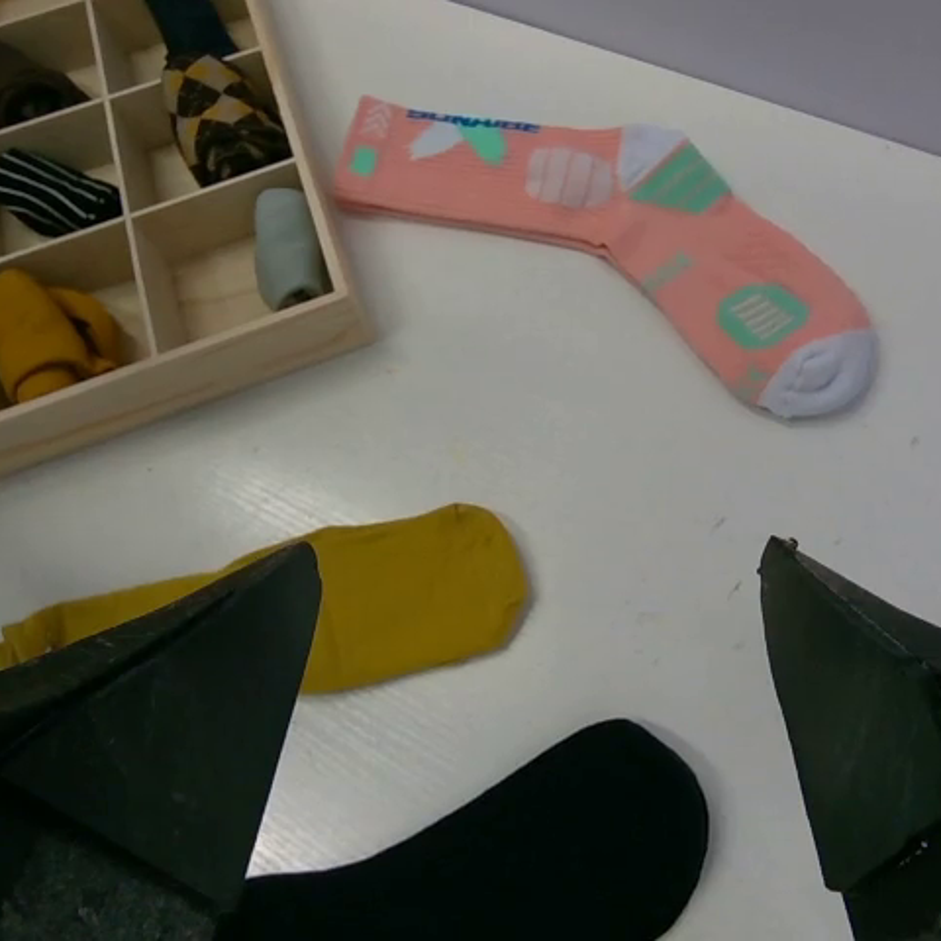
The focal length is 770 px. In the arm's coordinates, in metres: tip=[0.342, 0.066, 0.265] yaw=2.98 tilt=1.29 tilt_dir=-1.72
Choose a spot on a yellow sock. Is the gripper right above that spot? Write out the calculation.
Yellow sock: at (422, 593)
Spot straight below the gripper: (595, 712)
Gap right in the picture ≈ -0.089 m
Gap up in the picture ≈ 0.059 m
Picture right, in the arm's axes = (cos(yaw), sin(yaw)) = (cos(2.98), sin(2.98)) = (-0.987, 0.161)
Picture up, in the arm's axes = (-sin(yaw), cos(yaw)) = (-0.161, -0.987)
Move = gap right × picture right + gap up × picture up = -0.089 × (-0.987, 0.161) + 0.059 × (-0.161, -0.987) = (0.078, -0.073) m
Target = tip + move = (0.342, 0.066) + (0.078, -0.073) = (0.420, -0.007) m
Distance to move = √(0.078² + (-0.073)²) = 0.107 m
Lined up (within 0.02 m)? 0.107 ≥ 0.02, so no
